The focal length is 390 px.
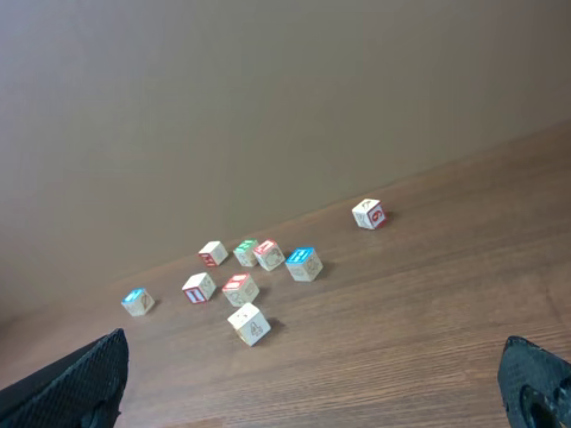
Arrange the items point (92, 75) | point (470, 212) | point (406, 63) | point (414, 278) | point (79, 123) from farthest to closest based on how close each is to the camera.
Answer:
point (79, 123) → point (92, 75) → point (406, 63) → point (470, 212) → point (414, 278)

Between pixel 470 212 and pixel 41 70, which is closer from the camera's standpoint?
pixel 470 212

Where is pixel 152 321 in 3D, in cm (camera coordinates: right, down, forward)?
(-19.4, 15.9, 58.3)

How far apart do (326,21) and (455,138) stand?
251 millimetres

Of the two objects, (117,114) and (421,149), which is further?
(117,114)

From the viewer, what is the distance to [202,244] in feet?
2.422

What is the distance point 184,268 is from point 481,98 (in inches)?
21.86

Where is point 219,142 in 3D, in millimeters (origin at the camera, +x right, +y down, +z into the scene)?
(-105, -116, 633)

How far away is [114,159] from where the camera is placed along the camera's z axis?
2.242 ft

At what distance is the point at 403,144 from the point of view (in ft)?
1.901

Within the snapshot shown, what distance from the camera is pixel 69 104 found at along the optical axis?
648mm

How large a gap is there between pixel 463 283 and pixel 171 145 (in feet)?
1.632

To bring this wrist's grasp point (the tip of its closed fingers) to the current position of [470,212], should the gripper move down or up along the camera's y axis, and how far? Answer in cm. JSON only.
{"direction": "up", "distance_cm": 3.7}

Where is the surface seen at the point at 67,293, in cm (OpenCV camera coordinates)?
(-46.7, 17.0, 86.3)

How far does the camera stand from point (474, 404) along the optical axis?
0.250 metres

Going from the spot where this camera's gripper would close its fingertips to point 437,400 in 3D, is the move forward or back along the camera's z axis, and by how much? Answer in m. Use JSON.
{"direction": "forward", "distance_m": 0.172}

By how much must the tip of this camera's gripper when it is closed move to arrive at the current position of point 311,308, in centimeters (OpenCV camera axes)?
(2.2, 7.1, 33.4)

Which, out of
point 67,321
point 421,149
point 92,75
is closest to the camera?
point 421,149

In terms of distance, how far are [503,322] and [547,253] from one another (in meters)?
0.089

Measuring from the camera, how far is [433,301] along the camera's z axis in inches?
13.73

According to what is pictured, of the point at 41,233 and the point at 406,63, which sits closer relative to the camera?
the point at 406,63

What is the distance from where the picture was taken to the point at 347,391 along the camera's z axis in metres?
0.310

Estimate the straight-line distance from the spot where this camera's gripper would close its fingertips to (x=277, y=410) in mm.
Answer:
270

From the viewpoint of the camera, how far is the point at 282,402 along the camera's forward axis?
13.13 inches

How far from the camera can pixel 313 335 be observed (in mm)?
388

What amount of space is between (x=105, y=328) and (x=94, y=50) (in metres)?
0.434

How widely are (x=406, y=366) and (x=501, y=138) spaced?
407 mm
